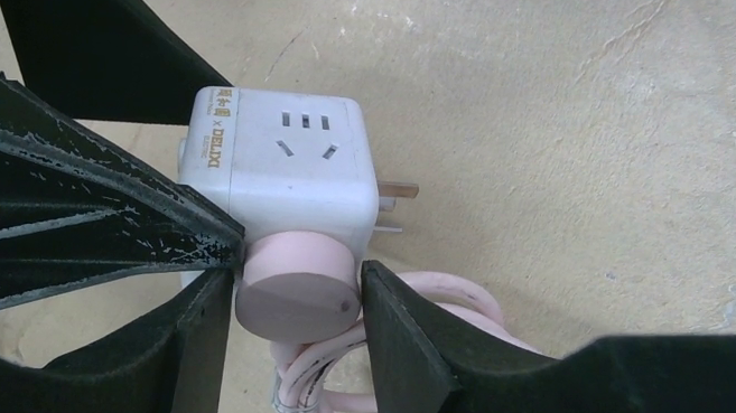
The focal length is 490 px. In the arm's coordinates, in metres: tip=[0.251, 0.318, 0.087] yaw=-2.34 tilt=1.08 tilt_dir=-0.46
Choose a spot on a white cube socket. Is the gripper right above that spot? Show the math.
White cube socket: at (276, 161)
Where the gripper would land: (297, 270)
Offset right in the image ≈ 0.001 m
Offset up in the image ≈ 0.031 m
Image right, in the arm's axes = (cos(yaw), sin(yaw)) = (cos(-2.34), sin(-2.34)) = (-0.696, -0.718)
Image up, in the arm's axes = (-sin(yaw), cos(yaw)) = (0.718, -0.696)
Move = offset right × image right + offset up × image up = 0.001 × (-0.696, -0.718) + 0.031 × (0.718, -0.696) = (0.022, -0.022) m
Target = tip + move = (0.251, 0.318) + (0.022, -0.022) = (0.273, 0.296) m
Distance to move = √(0.022² + (-0.022)²) = 0.031 m
Lined up (within 0.02 m)? 0.031 ≥ 0.02, so no
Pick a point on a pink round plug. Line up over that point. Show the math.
Pink round plug: at (299, 294)
Where the gripper would land: (297, 270)
Offset right in the image ≈ 0.006 m
Offset up in the image ≈ -0.006 m
Image right, in the arm's axes = (cos(yaw), sin(yaw)) = (cos(-2.34), sin(-2.34)) = (-0.696, -0.718)
Image up, in the arm's axes = (-sin(yaw), cos(yaw)) = (0.718, -0.696)
Move = offset right × image right + offset up × image up = 0.006 × (-0.696, -0.718) + (-0.006) × (0.718, -0.696) = (-0.008, 0.000) m
Target = tip + move = (0.251, 0.318) + (-0.008, 0.000) = (0.243, 0.318) m
Distance to move = √((-0.008)² + 0.000²) = 0.008 m
Lined up to begin with (within 0.02 m)? 0.008 < 0.02, so yes
